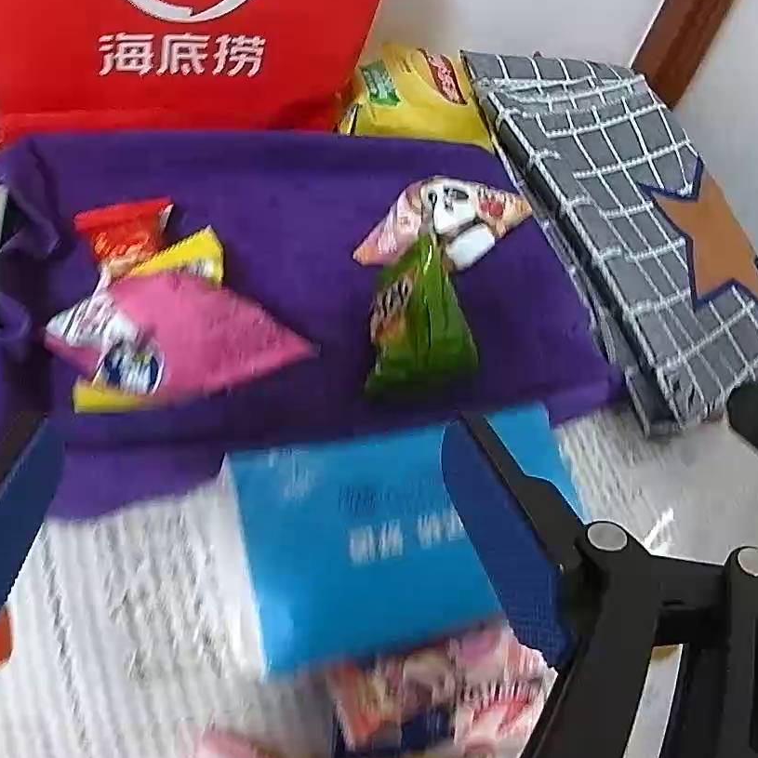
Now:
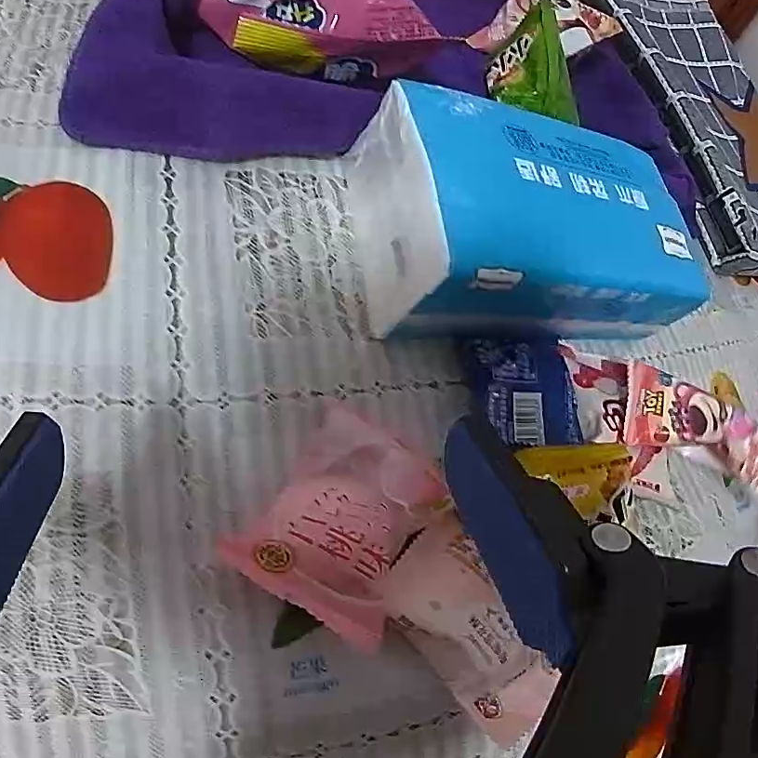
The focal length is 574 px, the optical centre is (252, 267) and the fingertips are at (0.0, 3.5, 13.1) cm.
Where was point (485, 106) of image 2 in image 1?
[322, 471]
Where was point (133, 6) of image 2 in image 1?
out of view
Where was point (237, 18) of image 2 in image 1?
[75, 376]
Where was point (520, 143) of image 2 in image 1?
[359, 508]
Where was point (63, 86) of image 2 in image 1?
out of view
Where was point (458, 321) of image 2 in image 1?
[311, 661]
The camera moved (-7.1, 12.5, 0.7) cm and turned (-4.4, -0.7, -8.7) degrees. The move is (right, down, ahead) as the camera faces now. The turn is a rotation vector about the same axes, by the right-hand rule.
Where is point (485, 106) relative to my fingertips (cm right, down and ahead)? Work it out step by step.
Same point in image 1: (322, 471)
Lens distortion: too large to triangulate
Depth by eye ≈ 20.3 cm
Right of the camera ≈ 9.0 cm
Down from the camera ≈ -6.3 cm
From the fingertips = (right, down, depth) - fingertips = (9.0, -6.3, 20.3) - (0.0, 3.5, 13.1) = (9.0, -9.8, 7.2) cm
Between the fingers? no
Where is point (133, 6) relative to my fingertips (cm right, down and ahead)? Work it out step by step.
Same point in image 1: out of view, so can't triangulate
Depth by eye ≈ 21.6 cm
Right of the camera ≈ -4.9 cm
Down from the camera ≈ -10.8 cm
From the fingertips = (right, down, depth) - fingertips = (-4.9, -10.8, 21.6) - (0.0, 3.5, 13.1) = (-4.9, -14.3, 8.5) cm
Between the fingers? no
